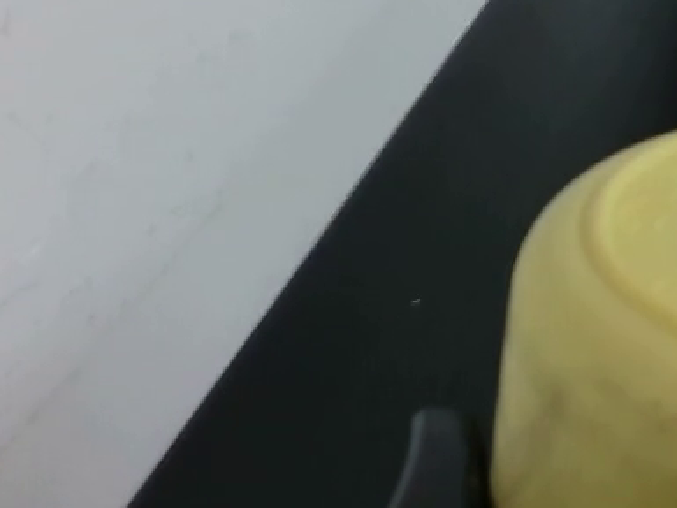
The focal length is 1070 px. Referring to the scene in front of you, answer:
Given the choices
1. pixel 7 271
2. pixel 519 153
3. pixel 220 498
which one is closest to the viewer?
pixel 7 271

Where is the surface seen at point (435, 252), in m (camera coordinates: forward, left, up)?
(0.551, -0.050, 0.001)

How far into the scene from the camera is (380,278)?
0.536 meters

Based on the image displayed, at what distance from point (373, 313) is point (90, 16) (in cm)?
22.7

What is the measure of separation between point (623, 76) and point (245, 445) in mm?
338

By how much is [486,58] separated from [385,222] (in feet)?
0.528

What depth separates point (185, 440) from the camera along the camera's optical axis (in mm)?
458

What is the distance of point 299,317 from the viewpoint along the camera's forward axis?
517mm

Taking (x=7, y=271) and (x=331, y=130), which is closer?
(x=7, y=271)

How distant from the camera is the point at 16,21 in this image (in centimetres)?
31.1

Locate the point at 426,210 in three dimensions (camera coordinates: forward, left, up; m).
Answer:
(0.577, -0.048, 0.024)

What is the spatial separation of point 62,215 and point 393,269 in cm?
22.3

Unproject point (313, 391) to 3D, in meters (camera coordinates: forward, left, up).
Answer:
(0.480, 0.011, -0.061)

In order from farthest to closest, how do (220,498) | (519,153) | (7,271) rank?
(519,153) > (220,498) > (7,271)

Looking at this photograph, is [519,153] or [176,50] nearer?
[176,50]

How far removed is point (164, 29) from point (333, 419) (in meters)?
0.185

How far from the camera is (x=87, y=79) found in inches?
13.66

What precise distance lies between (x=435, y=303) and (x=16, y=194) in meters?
0.242

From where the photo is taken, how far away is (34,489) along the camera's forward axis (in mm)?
382

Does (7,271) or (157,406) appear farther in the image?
(157,406)

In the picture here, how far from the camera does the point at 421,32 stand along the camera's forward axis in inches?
23.81

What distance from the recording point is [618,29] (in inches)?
27.20

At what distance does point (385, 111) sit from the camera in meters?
0.588
